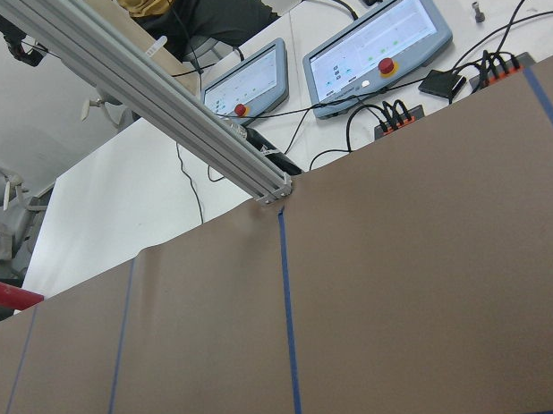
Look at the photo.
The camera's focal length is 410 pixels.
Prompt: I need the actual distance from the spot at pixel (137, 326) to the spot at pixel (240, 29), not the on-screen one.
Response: 102 cm.

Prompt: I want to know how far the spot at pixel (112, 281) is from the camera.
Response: 92 cm.

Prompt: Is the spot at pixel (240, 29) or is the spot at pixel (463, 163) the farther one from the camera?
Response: The spot at pixel (240, 29).

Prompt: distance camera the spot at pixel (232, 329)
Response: 65 cm.

